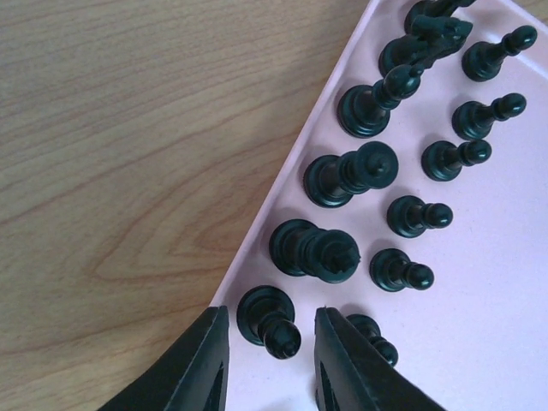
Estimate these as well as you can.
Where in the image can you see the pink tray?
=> 497,300
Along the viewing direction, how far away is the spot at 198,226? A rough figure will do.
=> 115 mm
